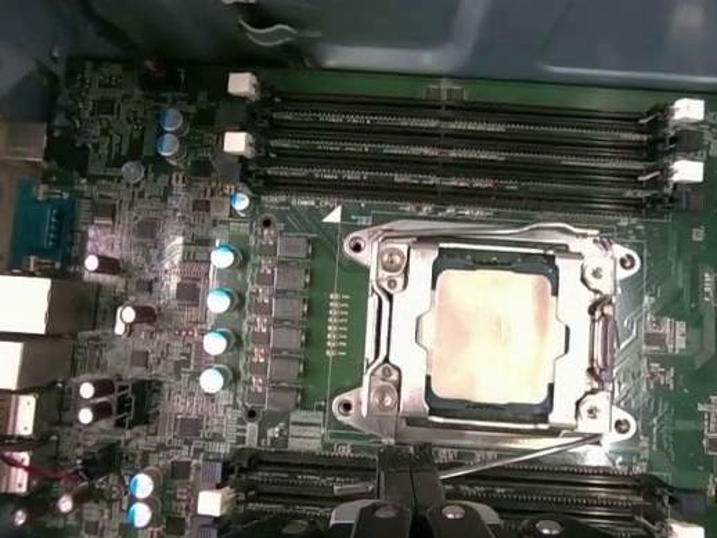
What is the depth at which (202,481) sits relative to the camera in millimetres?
171

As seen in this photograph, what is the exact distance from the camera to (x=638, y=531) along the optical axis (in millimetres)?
176

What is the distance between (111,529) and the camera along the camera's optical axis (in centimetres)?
18.9

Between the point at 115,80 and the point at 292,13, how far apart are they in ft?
0.248

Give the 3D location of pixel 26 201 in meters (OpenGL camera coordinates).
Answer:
(-0.112, 0.023, -0.187)

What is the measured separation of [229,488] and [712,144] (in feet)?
0.666

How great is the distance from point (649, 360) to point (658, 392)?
0.036ft

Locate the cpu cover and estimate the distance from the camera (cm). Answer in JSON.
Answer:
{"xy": [397, 339], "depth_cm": 18.3}

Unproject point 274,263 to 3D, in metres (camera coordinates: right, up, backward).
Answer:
(-0.029, 0.002, -0.191)

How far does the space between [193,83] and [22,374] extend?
111 mm

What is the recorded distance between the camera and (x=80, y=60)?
7.90 inches

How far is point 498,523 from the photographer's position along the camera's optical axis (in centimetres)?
11.1

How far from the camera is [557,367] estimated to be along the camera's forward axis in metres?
0.179

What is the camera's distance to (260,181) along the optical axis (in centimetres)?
18.1

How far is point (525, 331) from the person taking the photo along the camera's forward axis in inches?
7.08
